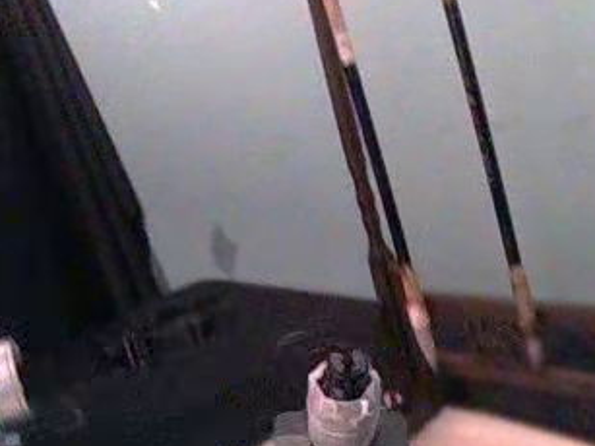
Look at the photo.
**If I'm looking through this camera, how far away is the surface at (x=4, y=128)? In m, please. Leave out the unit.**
1.08

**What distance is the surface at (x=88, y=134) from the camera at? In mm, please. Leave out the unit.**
1123

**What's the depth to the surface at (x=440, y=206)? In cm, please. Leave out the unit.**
70

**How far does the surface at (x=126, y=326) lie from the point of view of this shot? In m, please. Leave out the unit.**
1.01

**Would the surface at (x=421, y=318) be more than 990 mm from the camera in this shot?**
No

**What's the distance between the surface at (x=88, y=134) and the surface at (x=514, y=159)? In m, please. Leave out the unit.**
0.71

